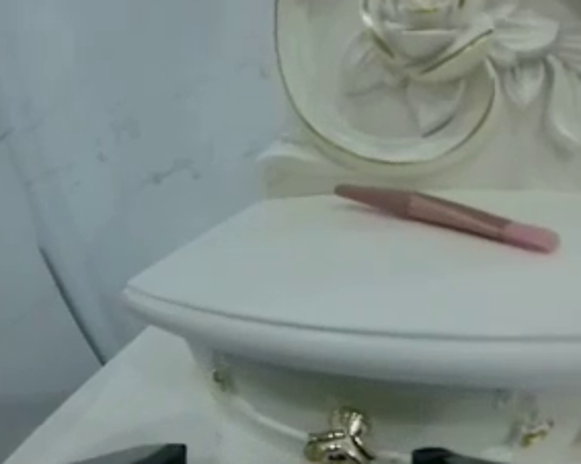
depth reading for pixel (29,278) (metres) ... 0.432
camera depth of pixel (382,267) (metres) ... 0.092
far object pixel (448,148) vs pixel (134,187) ... pixel (134,187)
farther target (pixel (52,175), pixel (384,300)) ... pixel (52,175)
direct distance pixel (54,89)–pixel (384,300) (metres) ... 0.440
